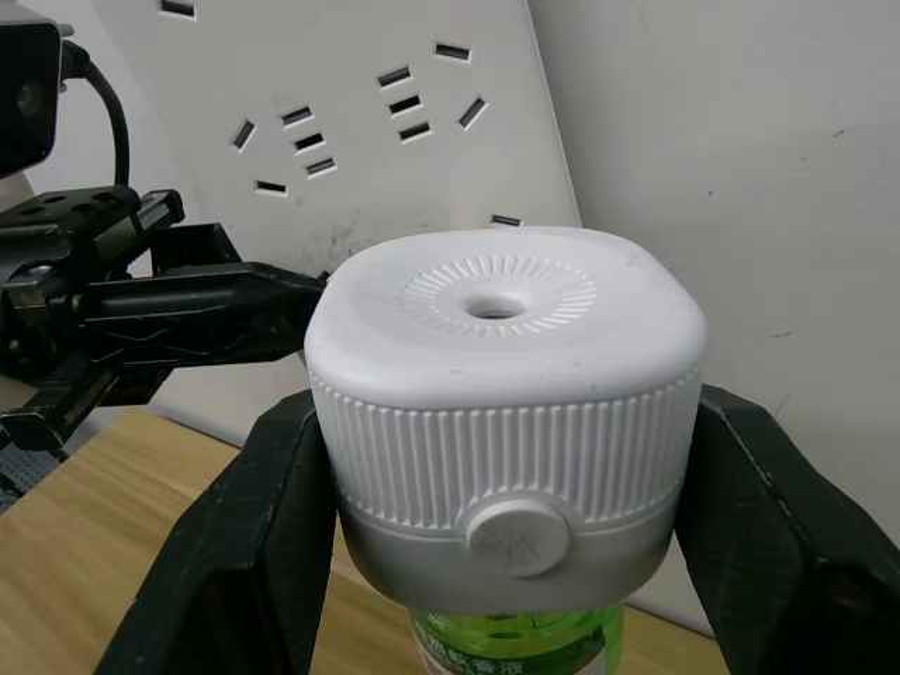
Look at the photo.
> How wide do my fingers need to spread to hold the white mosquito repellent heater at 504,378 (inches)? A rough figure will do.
Looks like 2 in.
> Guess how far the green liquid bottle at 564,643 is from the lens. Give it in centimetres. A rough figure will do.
Around 8 cm.
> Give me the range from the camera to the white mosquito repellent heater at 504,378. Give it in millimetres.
Its depth is about 64 mm.
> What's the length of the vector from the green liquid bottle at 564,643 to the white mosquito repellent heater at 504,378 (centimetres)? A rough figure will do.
About 5 cm.
